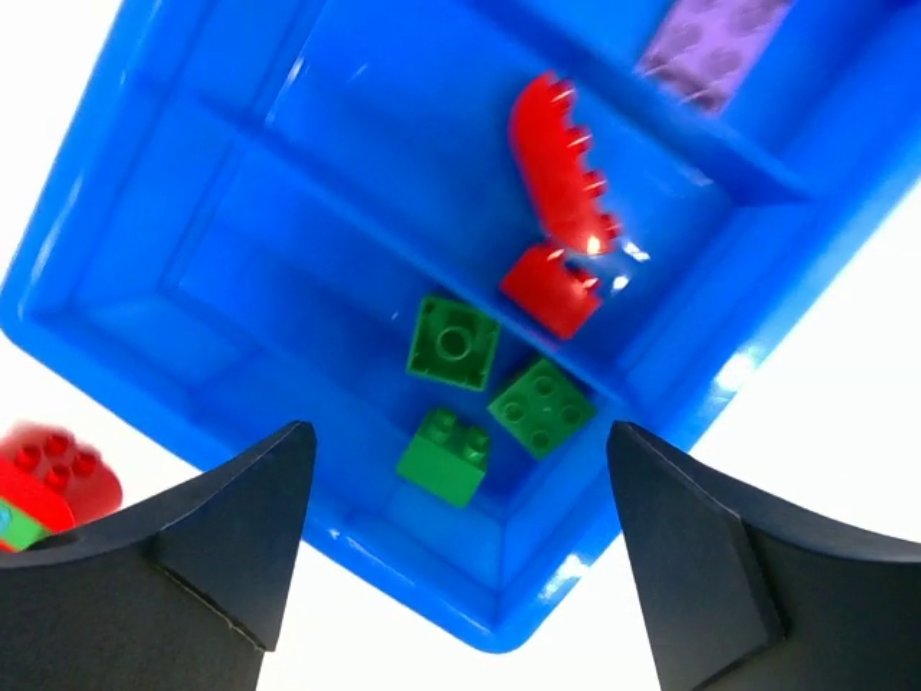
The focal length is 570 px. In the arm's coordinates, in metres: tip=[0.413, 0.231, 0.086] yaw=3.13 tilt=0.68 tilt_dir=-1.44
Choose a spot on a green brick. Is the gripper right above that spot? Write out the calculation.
Green brick: at (455, 339)
Spot straight below the gripper: (482, 372)
Error right in the image ≈ -0.011 m
Error up in the image ≈ 0.013 m
Image right, in the arm's axes = (cos(yaw), sin(yaw)) = (cos(3.13), sin(3.13)) = (-1.000, 0.012)
Image up, in the arm's axes = (-sin(yaw), cos(yaw)) = (-0.012, -1.000)
Move = error right * image right + error up * image up = -0.011 * (-1.000, 0.012) + 0.013 * (-0.012, -1.000) = (0.011, -0.013) m
Goal = tip + move = (0.413, 0.231) + (0.011, -0.013) = (0.424, 0.218) m
Distance to move = sqrt(0.011^2 + (-0.013)^2) = 0.017 m
Lined up (within 0.02 m)? 0.017 < 0.02, so yes
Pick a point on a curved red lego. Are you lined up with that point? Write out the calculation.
Curved red lego: at (549, 147)
Spot straight below the gripper: (482, 372)
Error right in the image ≈ 0.023 m
Error up in the image ≈ 0.081 m
Image right, in the arm's axes = (cos(yaw), sin(yaw)) = (cos(3.13), sin(3.13)) = (-1.000, 0.012)
Image up, in the arm's axes = (-sin(yaw), cos(yaw)) = (-0.012, -1.000)
Move = error right * image right + error up * image up = 0.023 * (-1.000, 0.012) + 0.081 * (-0.012, -1.000) = (-0.024, -0.081) m
Goal = tip + move = (0.413, 0.231) + (-0.024, -0.081) = (0.389, 0.150) m
Distance to move = sqrt((-0.024)^2 + (-0.081)^2) = 0.084 m
Lined up (within 0.02 m)? 0.084 >= 0.02, so no
